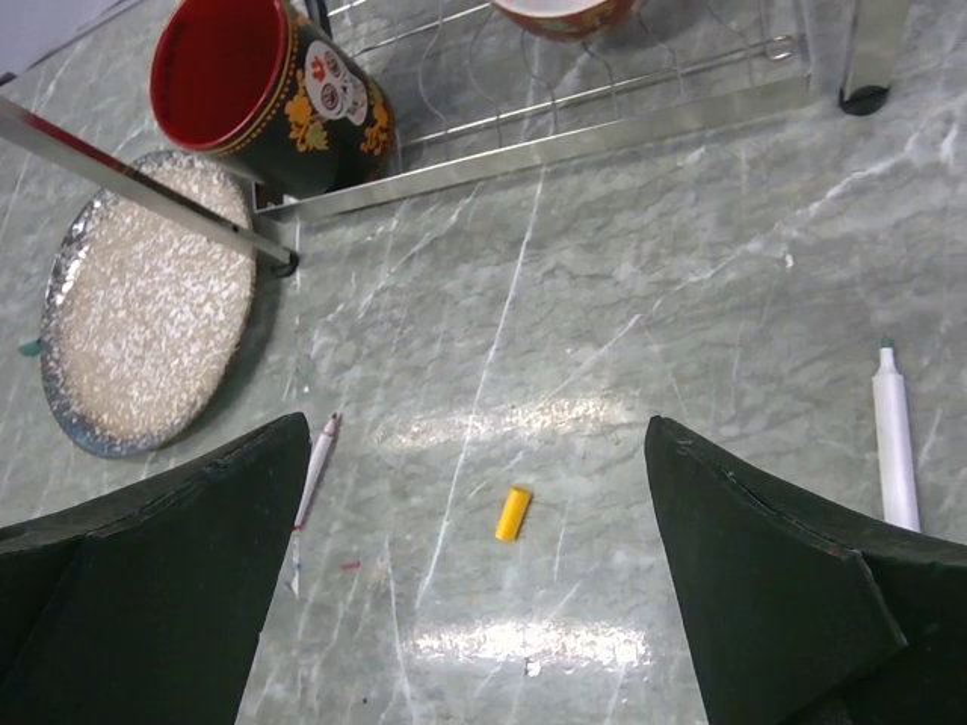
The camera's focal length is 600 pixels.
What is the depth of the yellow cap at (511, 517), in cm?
34.6
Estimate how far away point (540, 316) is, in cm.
37.0
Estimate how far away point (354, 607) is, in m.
0.39
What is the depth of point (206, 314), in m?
0.48
